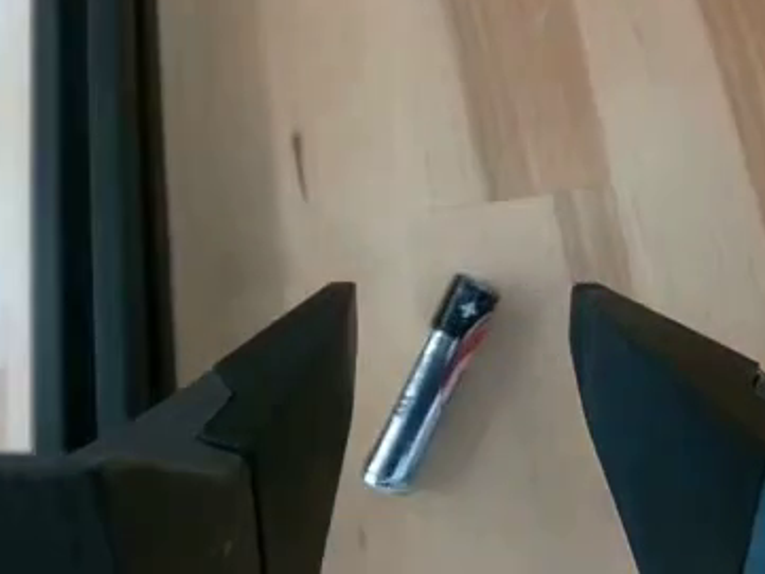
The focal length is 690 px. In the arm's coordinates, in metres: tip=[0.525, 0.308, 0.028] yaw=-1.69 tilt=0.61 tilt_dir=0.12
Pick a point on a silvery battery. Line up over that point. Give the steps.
Silvery battery: pixel (429, 388)
Spot straight below the gripper: (485, 327)
Offset right in the image: about -0.012 m
Offset up in the image: about -0.011 m
Image right, in the arm's axes = (cos(yaw), sin(yaw)) = (cos(-1.69), sin(-1.69)) = (-0.119, -0.993)
Image up, in the arm's axes = (-sin(yaw), cos(yaw)) = (0.993, -0.119)
Move = offset right * image right + offset up * image up = -0.012 * (-0.119, -0.993) + (-0.011) * (0.993, -0.119) = (-0.009, 0.013) m
New position = tip + move = (0.525, 0.308) + (-0.009, 0.013) = (0.516, 0.321) m
Distance to move = sqrt((-0.009)^2 + 0.013^2) = 0.016 m
Lined up already (within 0.02 m)? 0.016 < 0.02, so yes
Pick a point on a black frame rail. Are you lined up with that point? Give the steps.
Black frame rail: pixel (87, 130)
Spot straight below the gripper: (485, 327)
Offset right in the image: about -0.083 m
Offset up in the image: about 0.042 m
Image right, in the arm's axes = (cos(yaw), sin(yaw)) = (cos(-1.69), sin(-1.69)) = (-0.119, -0.993)
Image up, in the arm's axes = (-sin(yaw), cos(yaw)) = (0.993, -0.119)
Move = offset right * image right + offset up * image up = -0.083 * (-0.119, -0.993) + 0.042 * (0.993, -0.119) = (0.052, 0.077) m
New position = tip + move = (0.525, 0.308) + (0.052, 0.077) = (0.577, 0.385) m
Distance to move = sqrt(0.052^2 + 0.077^2) = 0.093 m
Lined up (within 0.02 m)? 0.093 >= 0.02, so no
